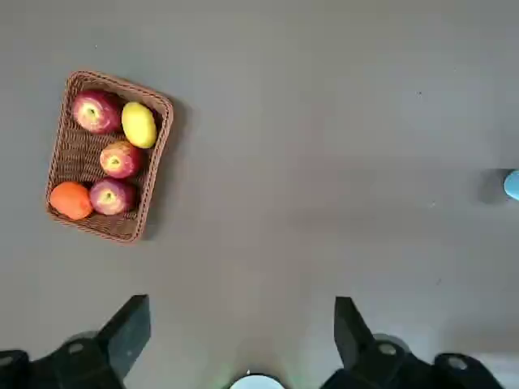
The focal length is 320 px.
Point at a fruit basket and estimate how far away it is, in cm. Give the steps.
Pixel: (75, 162)
Endpoints: (85, 230), (125, 80)
Apparent size = sqrt((125 - 85)**2 + (230 - 80)**2) = 155 px
True size ~ 29.7 cm
Depth = focal length * true size / apparent size = 320 * 29.7 / 155 = 61.3 cm
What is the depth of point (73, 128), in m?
0.587
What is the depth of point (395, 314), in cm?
70.1
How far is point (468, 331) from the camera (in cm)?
70.5
